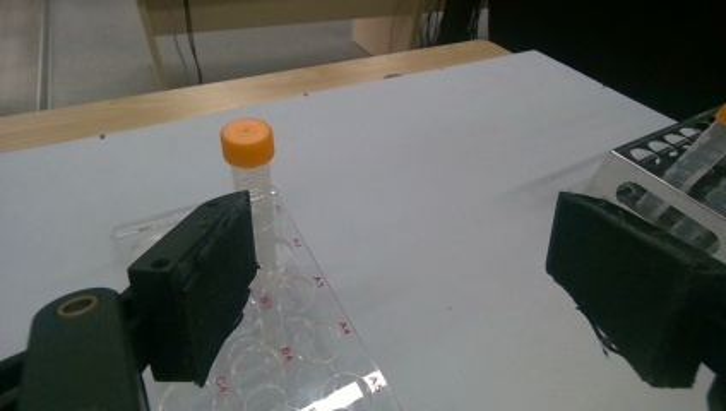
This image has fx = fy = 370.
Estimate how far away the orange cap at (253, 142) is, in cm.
14.2
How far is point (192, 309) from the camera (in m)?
0.067
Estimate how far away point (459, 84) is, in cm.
47.4
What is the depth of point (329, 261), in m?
0.257
